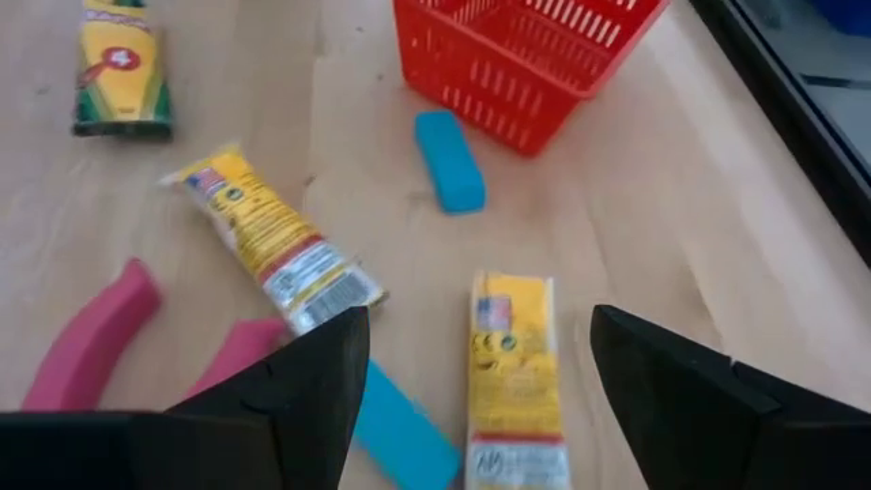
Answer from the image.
For the gripper to line itself up with the yellow packet at column 515, row 455, does it need to move left or right? Answer: right
If only the gripper can move, must it move right to line up with the red basket at column 506, row 59? Answer: yep
Moving the red basket at column 506, row 59 toward the yellow packet at column 515, row 455: up or down, as seen in the picture? Answer: down
